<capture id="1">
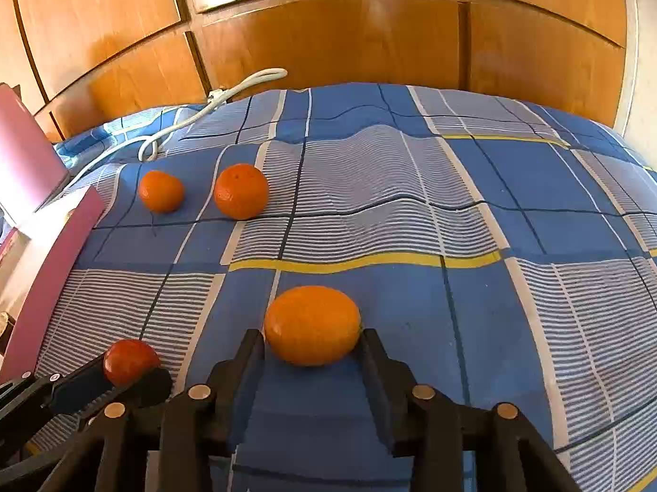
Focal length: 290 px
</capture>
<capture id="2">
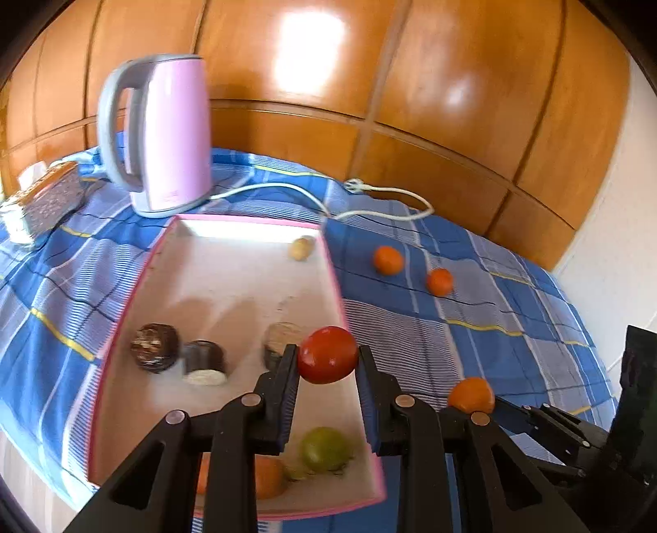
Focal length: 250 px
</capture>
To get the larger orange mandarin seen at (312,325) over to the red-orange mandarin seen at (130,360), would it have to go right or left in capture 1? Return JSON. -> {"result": "left"}
